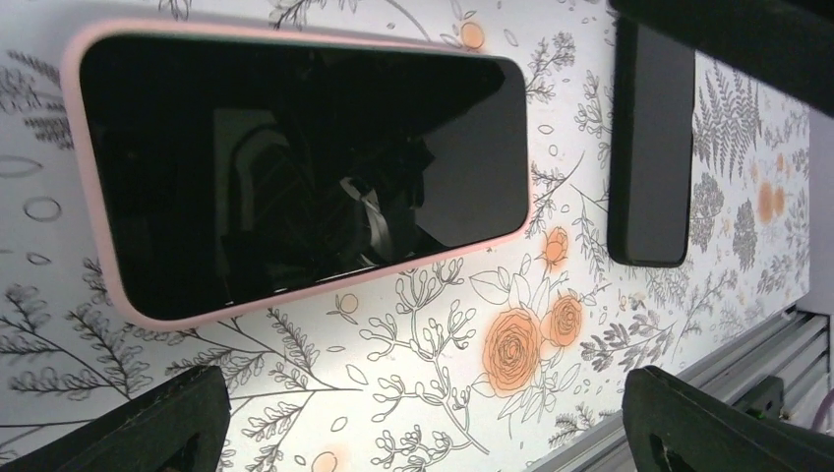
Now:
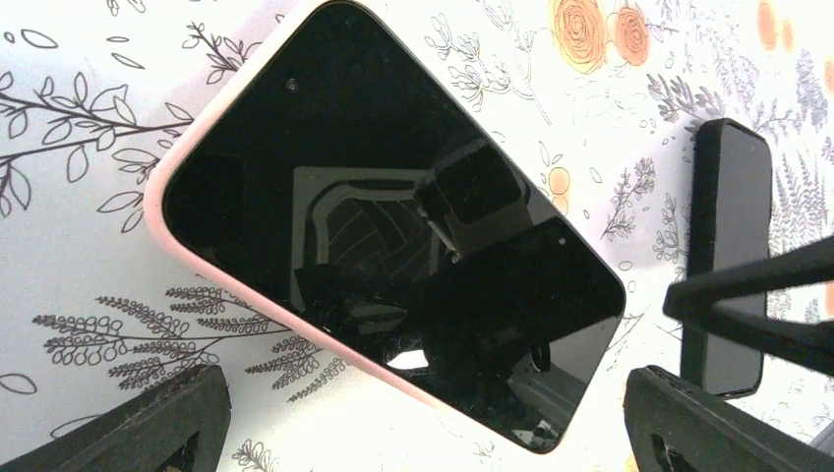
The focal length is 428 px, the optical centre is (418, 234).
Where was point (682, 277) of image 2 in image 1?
[606, 153]
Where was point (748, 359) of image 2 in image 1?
[673, 238]
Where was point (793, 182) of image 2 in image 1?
[724, 86]
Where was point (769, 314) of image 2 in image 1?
[700, 206]
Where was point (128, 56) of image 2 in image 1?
out of view
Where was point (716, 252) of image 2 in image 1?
[636, 126]
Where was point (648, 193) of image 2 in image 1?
[568, 66]
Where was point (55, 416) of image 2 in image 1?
out of view
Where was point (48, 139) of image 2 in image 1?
out of view
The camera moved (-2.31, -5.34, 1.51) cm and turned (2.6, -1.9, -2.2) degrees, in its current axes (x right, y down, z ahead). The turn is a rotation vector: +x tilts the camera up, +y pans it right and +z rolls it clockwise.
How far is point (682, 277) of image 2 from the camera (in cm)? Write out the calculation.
Match in image 1: (606, 153)
Lens distortion: small
With the camera's turn undone = (606, 153) rotated by (-2.6, 1.9, 2.2) degrees = (624, 179)
Shift in y = 179 − 277 = -98 px
Pixels from centre = 179 − 234 = -55 px
Depth = (focal length × move down − pixels from centre × move ahead) ÷ shift = (428 × (-5.34) − (-55) × 1.51) ÷ (-98) = (-2285.52 − (-83.05)) ÷ (-98) = -2202.47 ÷ (-98) = 22.5 cm
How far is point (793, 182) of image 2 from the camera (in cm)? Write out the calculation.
Match in image 1: (724, 86)
Lens distortion: small
With the camera's turn undone = (724, 86) rotated by (-2.6, 1.9, 2.2) degrees = (747, 116)
Shift in y = 116 − 182 = -66 px
Pixels from centre = 116 − 234 = -118 px
Depth = (focal length × move down − pixels from centre × move ahead) ÷ shift = (428 × (-5.34) − (-118) × 1.51) ÷ (-66) = (-2285.52 − (-178.18)) ÷ (-66) = -2107.34 ÷ (-66) = 31.9 cm
